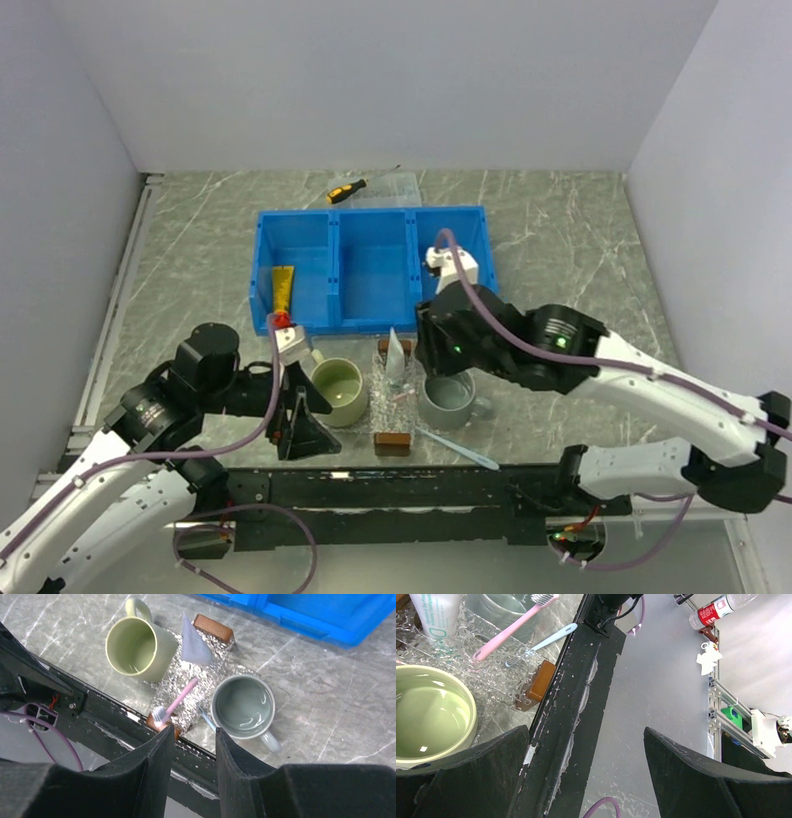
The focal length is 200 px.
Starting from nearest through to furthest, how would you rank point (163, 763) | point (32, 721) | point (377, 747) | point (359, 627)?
point (163, 763), point (359, 627), point (377, 747), point (32, 721)

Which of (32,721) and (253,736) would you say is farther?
(32,721)

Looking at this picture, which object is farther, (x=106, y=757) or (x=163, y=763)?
(x=106, y=757)

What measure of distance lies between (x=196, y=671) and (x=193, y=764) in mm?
186

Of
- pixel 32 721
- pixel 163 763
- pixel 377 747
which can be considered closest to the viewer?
pixel 163 763

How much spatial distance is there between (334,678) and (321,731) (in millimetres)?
91

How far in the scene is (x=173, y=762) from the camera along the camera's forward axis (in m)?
0.406

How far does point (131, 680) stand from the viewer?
416 millimetres

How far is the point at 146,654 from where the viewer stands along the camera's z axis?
40.3 centimetres

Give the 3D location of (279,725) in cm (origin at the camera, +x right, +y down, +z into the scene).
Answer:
(13.7, 3.5, 35.8)

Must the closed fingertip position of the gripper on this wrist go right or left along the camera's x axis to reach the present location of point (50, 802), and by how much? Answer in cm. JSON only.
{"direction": "left", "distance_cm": 1.9}

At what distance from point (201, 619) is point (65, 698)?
1.147ft

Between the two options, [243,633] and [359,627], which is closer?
[359,627]

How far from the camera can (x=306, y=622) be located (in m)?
0.288

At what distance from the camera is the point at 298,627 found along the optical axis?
307mm

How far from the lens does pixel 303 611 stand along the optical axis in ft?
1.099

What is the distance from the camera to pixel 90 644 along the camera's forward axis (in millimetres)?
433

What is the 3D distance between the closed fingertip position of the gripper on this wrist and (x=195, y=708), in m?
0.173

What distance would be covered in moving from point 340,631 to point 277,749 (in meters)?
0.187

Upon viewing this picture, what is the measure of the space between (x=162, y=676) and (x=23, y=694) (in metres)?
0.259

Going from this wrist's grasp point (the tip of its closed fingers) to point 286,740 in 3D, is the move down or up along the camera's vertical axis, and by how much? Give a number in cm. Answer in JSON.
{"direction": "down", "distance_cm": 4.4}

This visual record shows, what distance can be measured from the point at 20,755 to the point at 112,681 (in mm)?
315

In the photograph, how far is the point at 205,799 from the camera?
39.2 cm

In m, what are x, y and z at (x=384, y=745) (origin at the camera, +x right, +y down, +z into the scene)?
(0.296, 0.065, 0.324)

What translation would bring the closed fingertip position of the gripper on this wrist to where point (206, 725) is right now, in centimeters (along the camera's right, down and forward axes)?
(1.5, 1.9, 23.9)

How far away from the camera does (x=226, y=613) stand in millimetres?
365

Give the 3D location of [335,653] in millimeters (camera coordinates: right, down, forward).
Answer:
(220, -85, 331)
